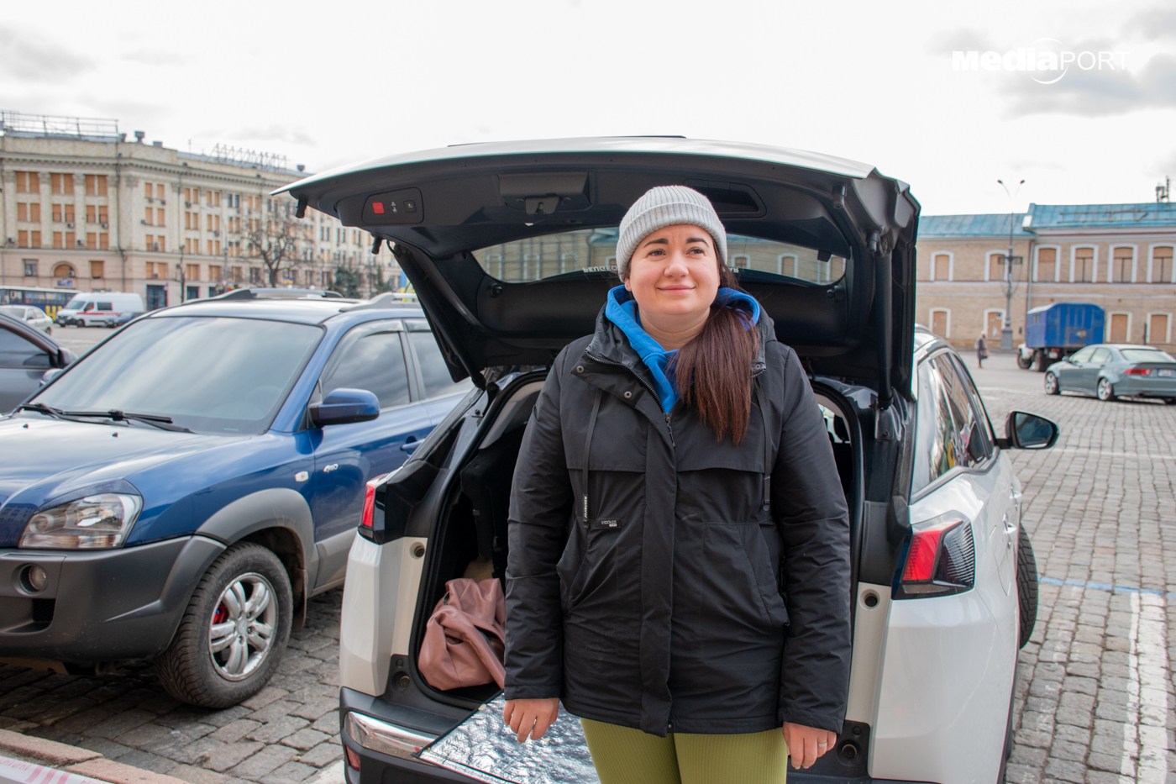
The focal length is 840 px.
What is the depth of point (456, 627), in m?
2.742
